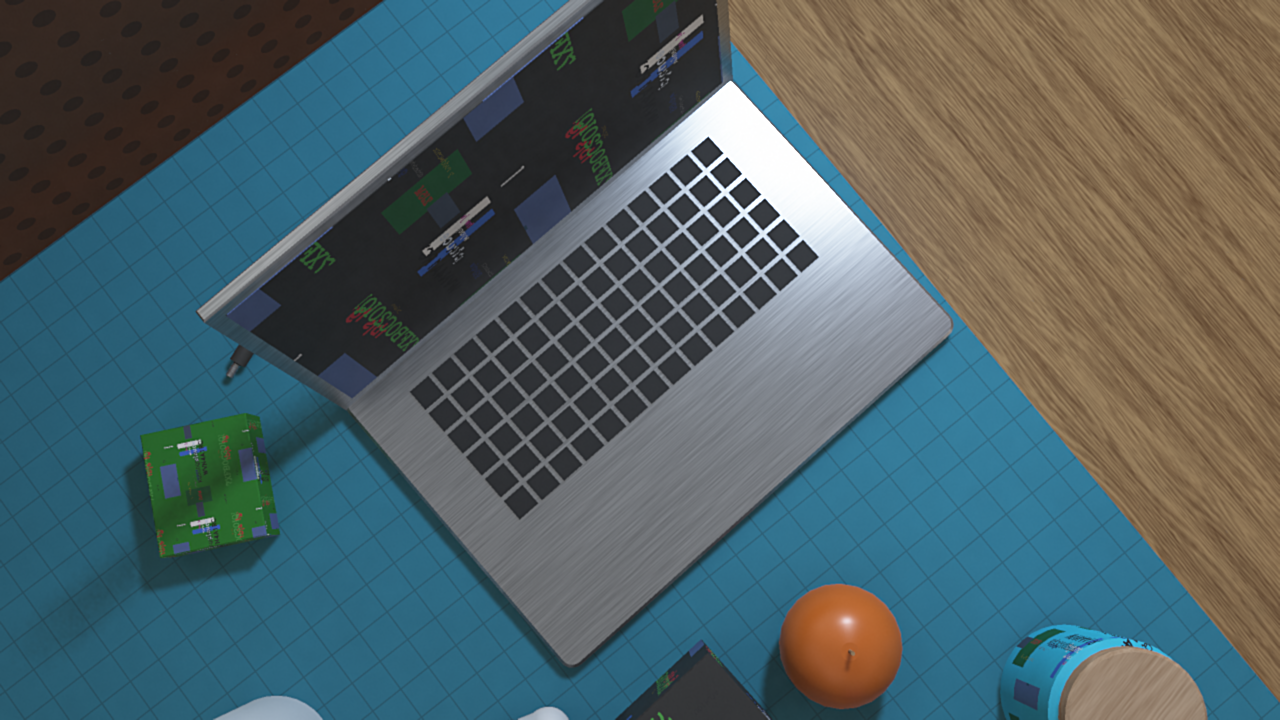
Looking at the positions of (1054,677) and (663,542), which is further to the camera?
(663,542)

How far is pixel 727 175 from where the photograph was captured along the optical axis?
82.1cm

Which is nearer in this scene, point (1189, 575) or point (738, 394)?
point (738, 394)

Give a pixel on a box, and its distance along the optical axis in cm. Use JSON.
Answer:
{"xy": [209, 485], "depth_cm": 77.6}

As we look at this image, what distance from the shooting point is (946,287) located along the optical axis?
5.267ft

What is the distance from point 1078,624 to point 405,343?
0.47 meters

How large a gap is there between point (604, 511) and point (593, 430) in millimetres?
53

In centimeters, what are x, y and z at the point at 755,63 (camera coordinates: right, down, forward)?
(15.5, -39.9, 164.4)

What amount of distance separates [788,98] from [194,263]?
3.266 feet

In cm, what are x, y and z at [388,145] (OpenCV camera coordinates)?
(-17.2, -14.7, 83.7)

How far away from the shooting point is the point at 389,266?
0.69 meters

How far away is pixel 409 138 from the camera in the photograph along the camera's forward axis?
2.013 feet

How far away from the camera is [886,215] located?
161.8 centimetres

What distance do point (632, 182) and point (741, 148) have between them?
0.254ft

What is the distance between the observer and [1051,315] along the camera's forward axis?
1.60 meters

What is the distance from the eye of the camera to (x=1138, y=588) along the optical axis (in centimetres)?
80.0

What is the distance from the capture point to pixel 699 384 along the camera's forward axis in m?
0.80
